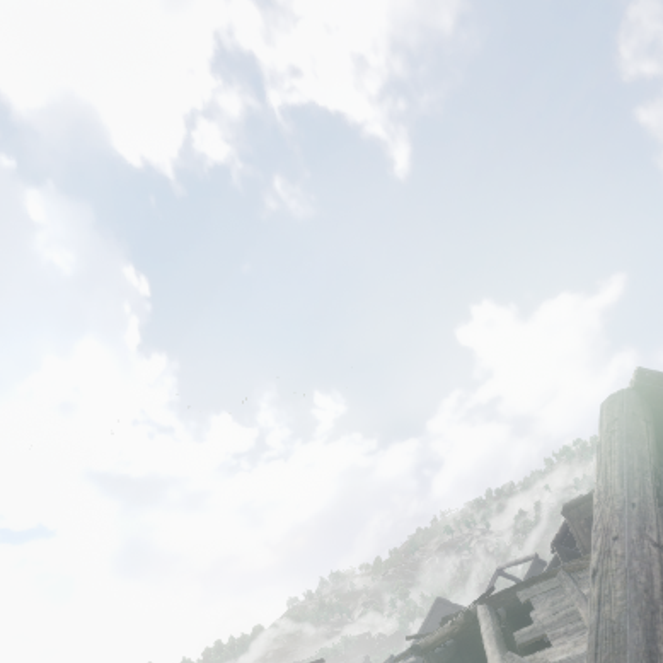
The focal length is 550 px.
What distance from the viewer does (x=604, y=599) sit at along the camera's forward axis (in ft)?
8.40

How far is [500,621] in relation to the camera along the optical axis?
14356 mm

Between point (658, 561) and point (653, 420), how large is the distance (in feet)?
6.93

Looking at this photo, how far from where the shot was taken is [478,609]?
14616mm

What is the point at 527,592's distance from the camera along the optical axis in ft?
46.3

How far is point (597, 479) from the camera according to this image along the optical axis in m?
3.69

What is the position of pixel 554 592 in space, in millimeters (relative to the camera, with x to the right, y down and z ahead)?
(6164, 7259, 13515)

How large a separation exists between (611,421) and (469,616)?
12.9m

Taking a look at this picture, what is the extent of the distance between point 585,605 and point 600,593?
12.0 metres

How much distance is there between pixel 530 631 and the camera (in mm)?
12389

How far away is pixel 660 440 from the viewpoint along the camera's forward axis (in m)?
4.75

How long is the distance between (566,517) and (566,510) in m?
0.34

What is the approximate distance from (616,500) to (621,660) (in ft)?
4.22

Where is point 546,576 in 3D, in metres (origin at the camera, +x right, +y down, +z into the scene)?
(6.22, 7.18, 14.27)

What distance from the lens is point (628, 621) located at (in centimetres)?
233

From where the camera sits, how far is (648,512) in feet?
10.0

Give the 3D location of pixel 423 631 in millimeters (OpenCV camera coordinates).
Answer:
(8360, 27408, 45052)
